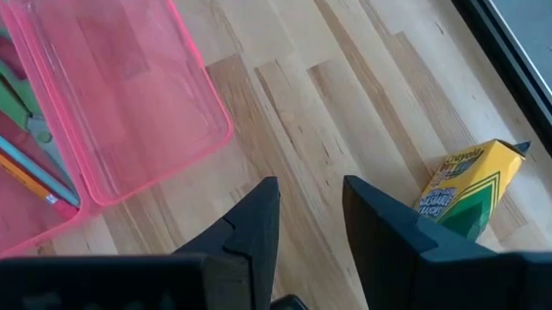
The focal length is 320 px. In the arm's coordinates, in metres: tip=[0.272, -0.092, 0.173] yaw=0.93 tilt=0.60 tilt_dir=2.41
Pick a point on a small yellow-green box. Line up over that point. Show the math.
Small yellow-green box: at (470, 188)
Going straight down, the gripper lands at: (281, 201)
Offset right in the picture: about 0.134 m
Offset up in the picture: about 0.009 m
Picture right, in the arm's axes = (cos(yaw), sin(yaw)) = (cos(0.93), sin(0.93)) = (0.598, 0.802)
Picture up, in the arm's axes = (-sin(yaw), cos(yaw)) = (-0.802, 0.598)
Move = offset right * picture right + offset up * picture up = 0.134 * (0.598, 0.802) + 0.009 * (-0.802, 0.598) = (0.073, 0.113) m
Target = tip + move = (0.272, -0.092) + (0.073, 0.113) = (0.345, 0.021) m
Distance to move = sqrt(0.073^2 + 0.113^2) = 0.135 m
Lined up before moving (within 0.02 m)? 0.135 >= 0.02, so no
